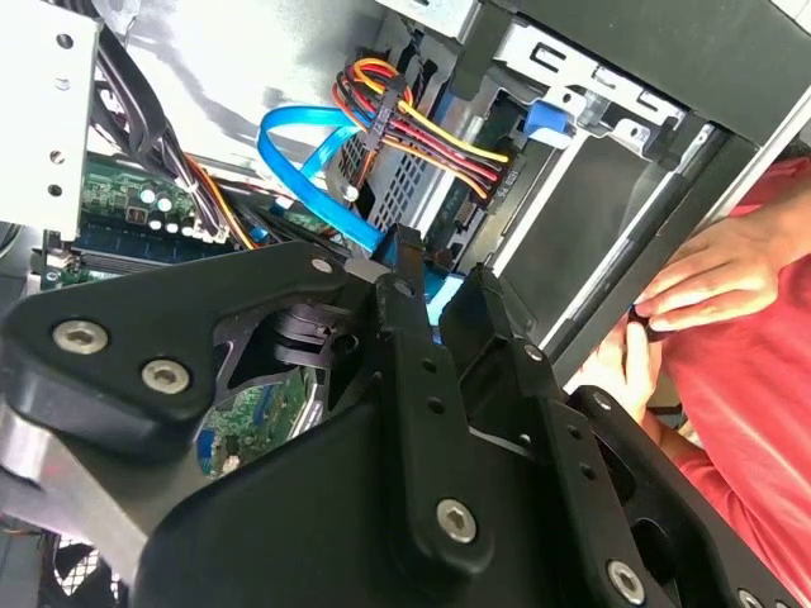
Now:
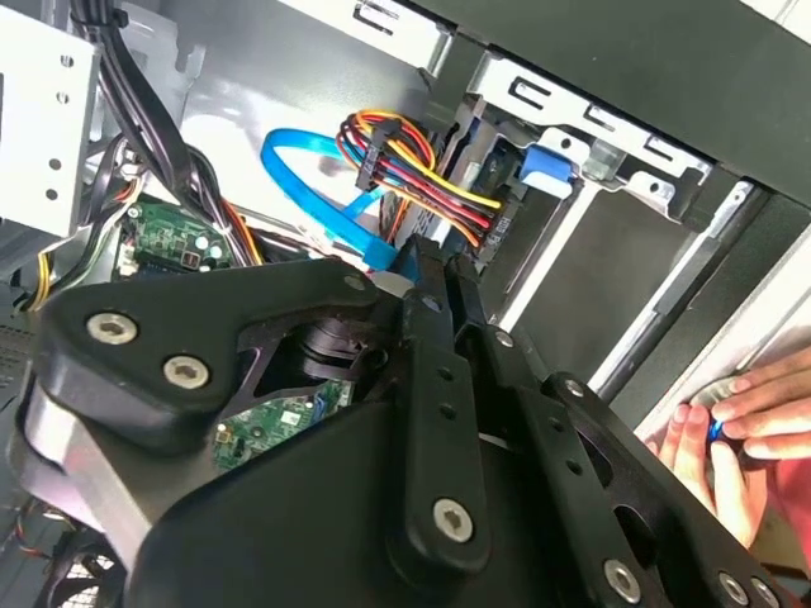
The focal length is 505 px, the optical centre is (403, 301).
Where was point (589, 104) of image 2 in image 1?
[597, 65]
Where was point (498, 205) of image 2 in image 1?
[506, 160]
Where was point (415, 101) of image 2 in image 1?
[362, 26]
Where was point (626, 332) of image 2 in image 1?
[604, 259]
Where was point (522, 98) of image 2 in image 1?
[541, 62]
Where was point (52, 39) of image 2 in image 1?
[50, 18]
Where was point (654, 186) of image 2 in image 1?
[634, 131]
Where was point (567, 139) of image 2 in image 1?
[568, 94]
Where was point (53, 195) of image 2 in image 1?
[57, 191]
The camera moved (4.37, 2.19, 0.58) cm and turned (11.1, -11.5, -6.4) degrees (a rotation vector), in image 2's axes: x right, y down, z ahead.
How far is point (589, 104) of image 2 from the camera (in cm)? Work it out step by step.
Match in image 1: (597, 65)
Lens distortion: small
Without the rotation = (597, 65) rotated by (-11.1, 11.5, 6.4) degrees = (728, 186)
Shift in x = 728 - 589 = 139 px
Pixels from centre = 728 - 403 = 325 px
Depth = (focal length × move right - pixels from centre × move ahead) / shift = (505 × 4.37 - 325 × 0.58) / 139 = (2206.85 - 188.5) / 139 = 2018.35 / 139 = 14.5 cm
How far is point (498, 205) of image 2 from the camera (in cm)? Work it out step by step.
Match in image 1: (506, 160)
Lens distortion: small
Without the rotation = (506, 160) rotated by (-11.1, 11.5, 6.4) degrees = (623, 274)
Shift in x = 623 - 498 = 125 px
Pixels from centre = 623 - 403 = 220 px
Depth = (focal length × move right - pixels from centre × move ahead) / shift = (505 × 4.37 - 220 × 0.58) / 125 = (2206.85 - 127.6) / 125 = 2079.25 / 125 = 16.6 cm
